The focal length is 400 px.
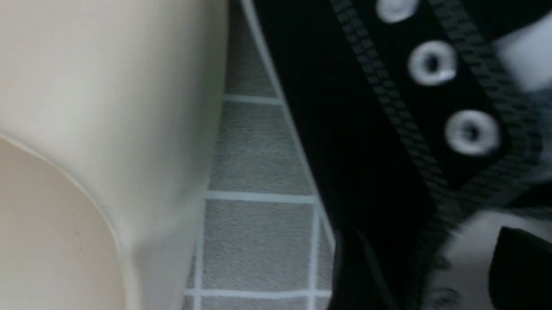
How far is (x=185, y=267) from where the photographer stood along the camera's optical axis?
16.4 centimetres

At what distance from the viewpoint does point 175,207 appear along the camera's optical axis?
14.8cm

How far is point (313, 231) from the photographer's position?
0.583 feet

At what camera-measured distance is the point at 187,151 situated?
0.15 metres

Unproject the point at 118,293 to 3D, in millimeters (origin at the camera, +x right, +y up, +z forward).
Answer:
(-56, -50, 145)

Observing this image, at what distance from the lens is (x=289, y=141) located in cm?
17.4

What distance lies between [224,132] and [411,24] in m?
0.09

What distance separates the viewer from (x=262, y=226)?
174mm

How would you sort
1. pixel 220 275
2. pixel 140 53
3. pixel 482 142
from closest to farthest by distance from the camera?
1. pixel 482 142
2. pixel 140 53
3. pixel 220 275

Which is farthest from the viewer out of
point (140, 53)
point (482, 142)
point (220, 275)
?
point (220, 275)

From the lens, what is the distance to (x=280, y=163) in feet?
0.57

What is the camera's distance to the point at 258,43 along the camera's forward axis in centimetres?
16.9

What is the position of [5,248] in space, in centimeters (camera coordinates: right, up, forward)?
(-9.6, -3.3, 14.3)

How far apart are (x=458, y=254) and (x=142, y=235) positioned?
0.323 ft

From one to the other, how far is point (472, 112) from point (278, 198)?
96mm

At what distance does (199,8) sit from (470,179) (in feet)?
0.34

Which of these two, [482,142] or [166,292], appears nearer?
[482,142]

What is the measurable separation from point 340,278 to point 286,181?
0.275 feet

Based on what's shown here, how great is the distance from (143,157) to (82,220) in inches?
1.32

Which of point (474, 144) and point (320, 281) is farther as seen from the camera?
point (320, 281)

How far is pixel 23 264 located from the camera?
144 millimetres

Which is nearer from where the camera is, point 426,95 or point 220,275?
point 426,95

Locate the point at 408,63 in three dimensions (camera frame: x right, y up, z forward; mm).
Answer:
(33, 23, 102)
